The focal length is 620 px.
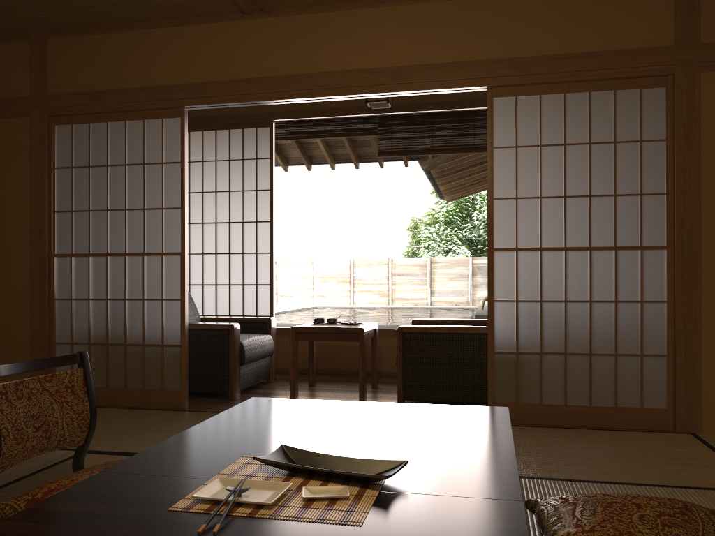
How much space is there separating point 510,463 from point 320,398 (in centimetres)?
288

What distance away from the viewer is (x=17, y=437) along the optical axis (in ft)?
6.87

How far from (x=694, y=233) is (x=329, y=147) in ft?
14.4

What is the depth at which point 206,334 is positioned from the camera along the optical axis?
4.29 metres

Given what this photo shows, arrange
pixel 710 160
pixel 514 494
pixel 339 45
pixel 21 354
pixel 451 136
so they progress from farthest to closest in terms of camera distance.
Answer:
pixel 451 136 → pixel 21 354 → pixel 339 45 → pixel 710 160 → pixel 514 494

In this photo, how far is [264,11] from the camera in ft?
12.5

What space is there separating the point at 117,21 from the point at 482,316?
409 centimetres

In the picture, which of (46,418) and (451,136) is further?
(451,136)

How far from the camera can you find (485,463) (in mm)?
1567

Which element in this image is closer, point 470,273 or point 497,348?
point 497,348

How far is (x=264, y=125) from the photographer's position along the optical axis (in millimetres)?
5624

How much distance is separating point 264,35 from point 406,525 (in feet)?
11.1

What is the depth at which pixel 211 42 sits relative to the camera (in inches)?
154

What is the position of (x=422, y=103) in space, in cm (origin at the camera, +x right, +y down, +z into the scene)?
(56, -151, 530)

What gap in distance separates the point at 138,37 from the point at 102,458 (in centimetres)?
268

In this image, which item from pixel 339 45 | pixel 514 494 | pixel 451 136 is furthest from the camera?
pixel 451 136

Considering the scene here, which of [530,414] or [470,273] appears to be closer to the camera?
[530,414]

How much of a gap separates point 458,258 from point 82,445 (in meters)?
9.38

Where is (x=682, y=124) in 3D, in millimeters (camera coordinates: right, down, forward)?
(1749, -839, 3331)

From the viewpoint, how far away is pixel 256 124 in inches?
222

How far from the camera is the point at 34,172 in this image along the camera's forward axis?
4.17m

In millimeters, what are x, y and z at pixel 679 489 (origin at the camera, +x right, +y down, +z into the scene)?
(1258, 819, 2423)

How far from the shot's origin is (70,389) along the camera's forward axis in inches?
92.5
